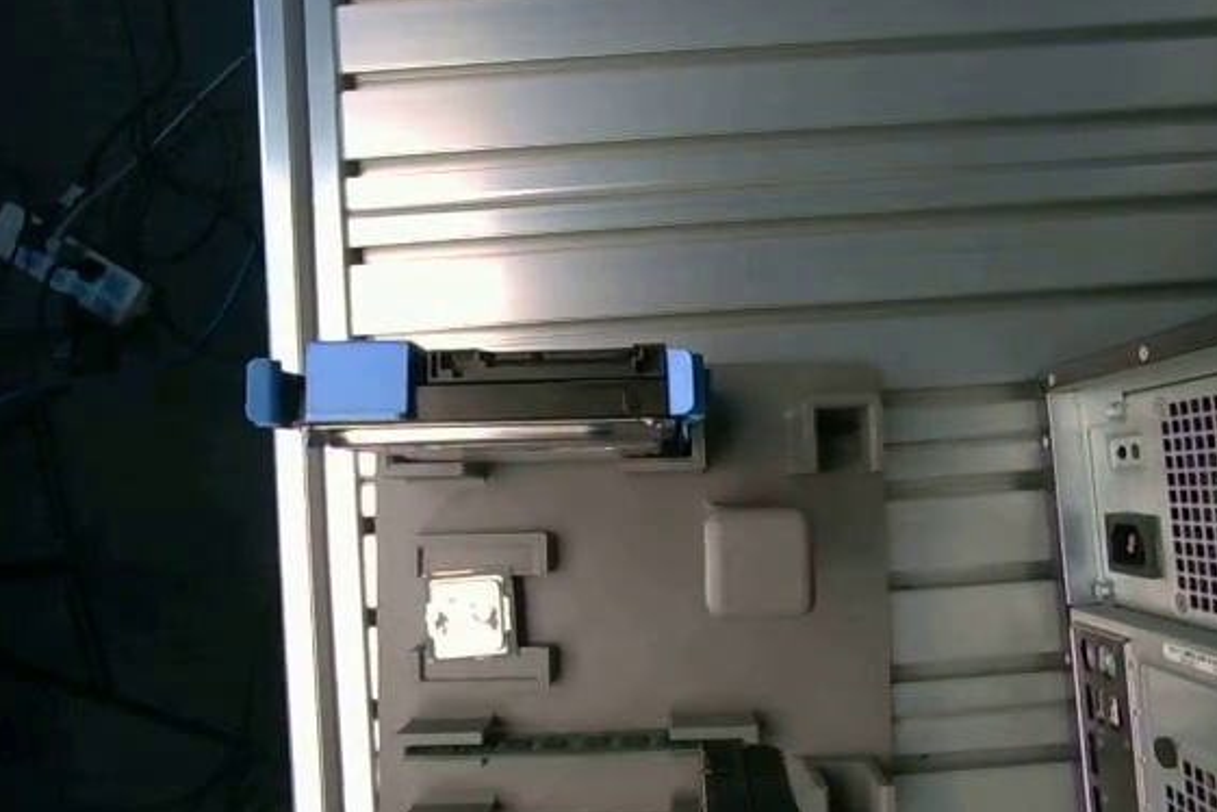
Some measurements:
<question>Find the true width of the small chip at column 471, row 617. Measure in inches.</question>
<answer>1.4 inches</answer>
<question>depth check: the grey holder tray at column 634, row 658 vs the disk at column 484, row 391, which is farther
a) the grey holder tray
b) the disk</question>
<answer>a</answer>
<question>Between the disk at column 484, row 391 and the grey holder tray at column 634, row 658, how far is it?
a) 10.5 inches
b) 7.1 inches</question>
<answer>b</answer>
